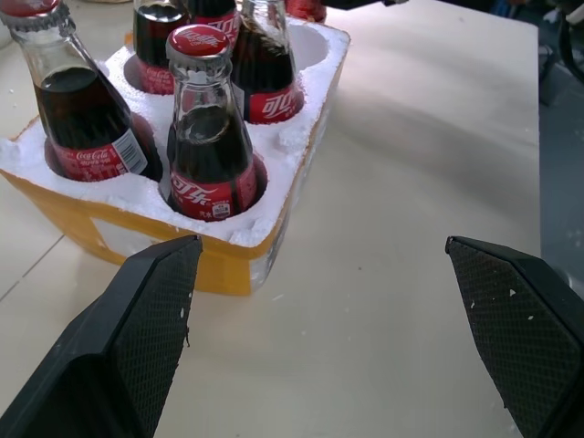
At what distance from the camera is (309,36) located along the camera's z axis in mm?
322

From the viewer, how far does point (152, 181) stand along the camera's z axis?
0.208 m

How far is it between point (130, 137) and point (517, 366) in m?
0.215

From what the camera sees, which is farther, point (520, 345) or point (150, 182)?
point (150, 182)

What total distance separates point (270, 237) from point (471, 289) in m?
0.123

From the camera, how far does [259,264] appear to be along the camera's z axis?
0.739 ft

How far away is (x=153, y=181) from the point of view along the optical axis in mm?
207

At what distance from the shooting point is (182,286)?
0.086 meters

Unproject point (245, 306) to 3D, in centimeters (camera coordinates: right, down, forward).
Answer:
(-3.5, 6.3, 26.5)

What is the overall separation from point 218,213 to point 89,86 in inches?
3.73

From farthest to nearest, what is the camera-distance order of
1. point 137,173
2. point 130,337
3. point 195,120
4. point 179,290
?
point 137,173 → point 195,120 → point 179,290 → point 130,337

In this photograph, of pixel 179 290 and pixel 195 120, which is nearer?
pixel 179 290

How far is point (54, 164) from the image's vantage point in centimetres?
20.8

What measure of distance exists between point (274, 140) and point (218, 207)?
0.063 m

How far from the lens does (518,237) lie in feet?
1.064

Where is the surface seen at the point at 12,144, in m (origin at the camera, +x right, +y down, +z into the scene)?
(-0.168, -0.046, 0.212)

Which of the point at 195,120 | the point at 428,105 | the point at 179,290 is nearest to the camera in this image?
the point at 179,290

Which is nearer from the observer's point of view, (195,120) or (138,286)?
(138,286)

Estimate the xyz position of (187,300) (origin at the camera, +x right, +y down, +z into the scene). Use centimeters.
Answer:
(-2.6, 2.0, 8.9)

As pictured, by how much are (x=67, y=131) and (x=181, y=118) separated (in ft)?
0.233

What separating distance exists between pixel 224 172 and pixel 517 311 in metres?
0.153

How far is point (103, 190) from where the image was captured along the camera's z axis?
203 millimetres

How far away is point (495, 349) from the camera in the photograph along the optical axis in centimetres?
7.9
